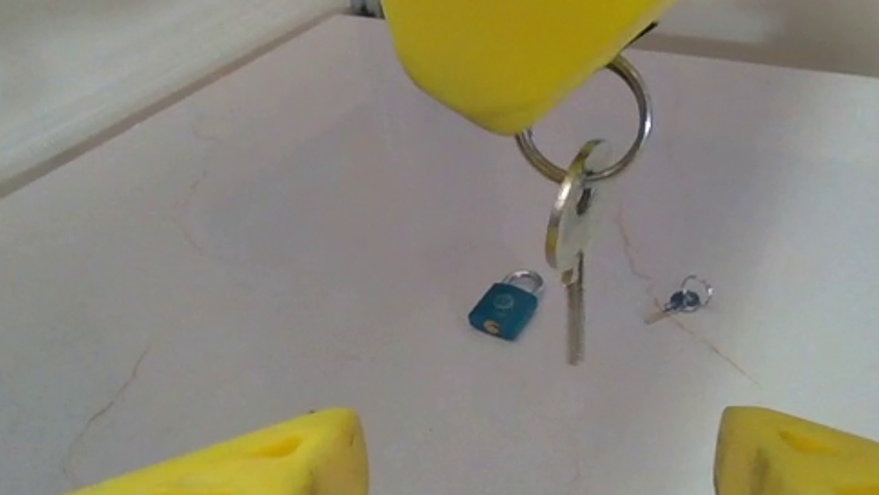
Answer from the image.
What would you say the width of the small teal padlock is?
Answer:
2.6 cm
